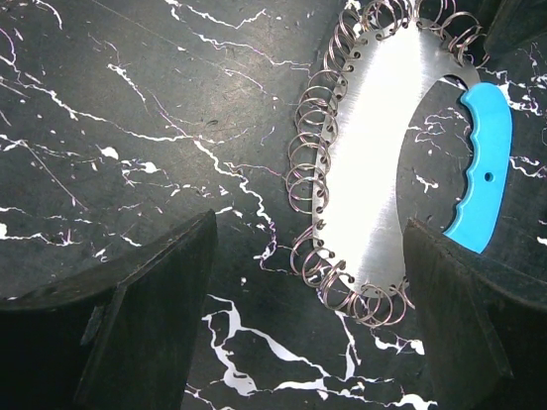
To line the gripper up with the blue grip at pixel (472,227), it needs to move 10.3 centimeters to the right.
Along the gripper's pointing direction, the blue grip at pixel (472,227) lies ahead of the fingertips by 5.0 centimeters.
